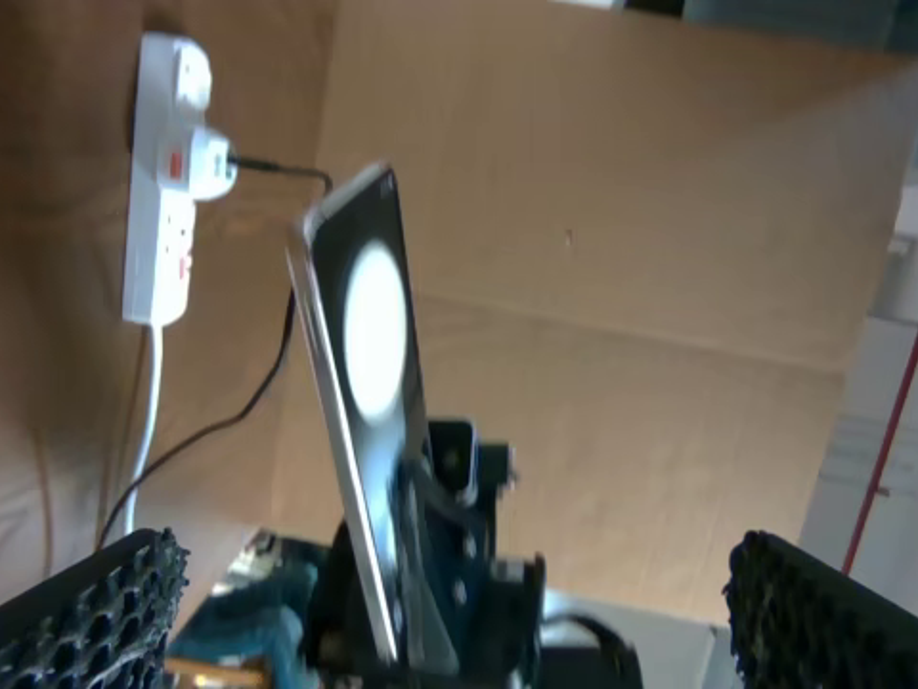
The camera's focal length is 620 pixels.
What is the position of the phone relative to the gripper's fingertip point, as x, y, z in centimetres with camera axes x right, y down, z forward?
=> [-3.1, -6.2, 7.9]
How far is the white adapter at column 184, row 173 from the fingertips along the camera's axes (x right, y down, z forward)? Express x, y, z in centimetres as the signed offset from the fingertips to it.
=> [-18.9, -15.2, 33.0]
